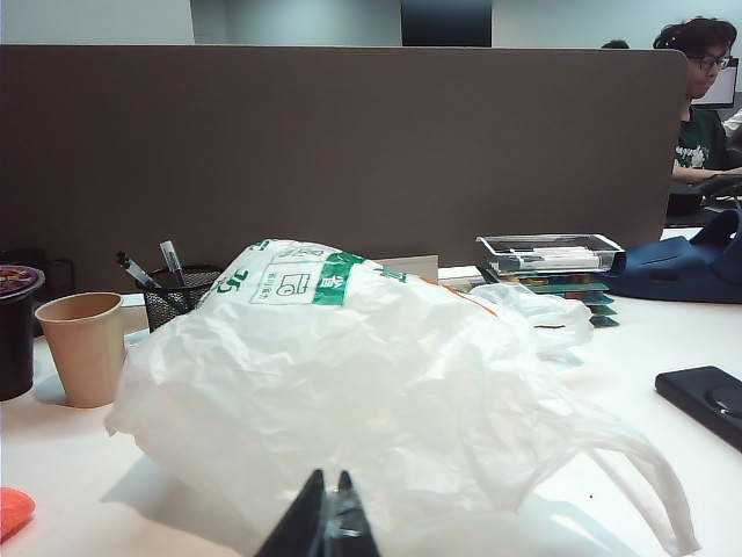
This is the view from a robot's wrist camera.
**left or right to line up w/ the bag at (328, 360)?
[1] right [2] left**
[2] left

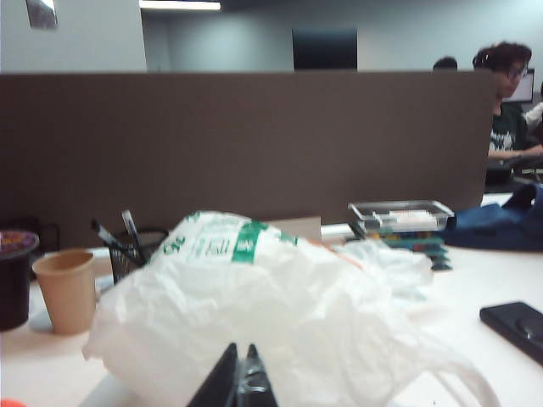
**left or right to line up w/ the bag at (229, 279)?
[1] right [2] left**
[2] left

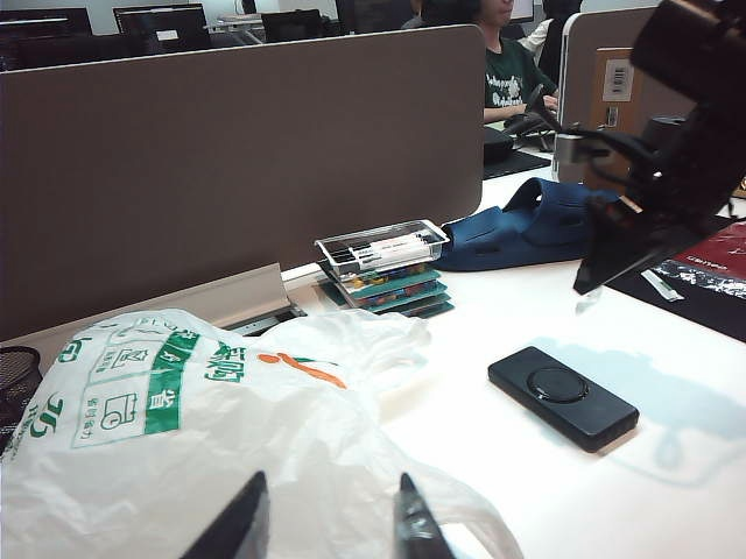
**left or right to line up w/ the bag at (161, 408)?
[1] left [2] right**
[1] left

